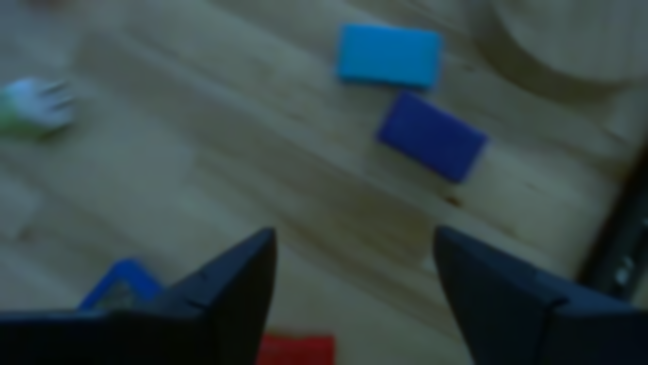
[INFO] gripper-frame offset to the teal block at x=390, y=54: right: 0.03 metres; up: 0.06 metres; forward: 0.12 metres
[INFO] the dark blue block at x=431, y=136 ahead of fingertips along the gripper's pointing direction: 0.10 metres
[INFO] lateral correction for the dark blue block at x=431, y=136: right: 0.05 metres
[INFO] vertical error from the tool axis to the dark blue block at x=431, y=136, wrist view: up: 0.01 metres
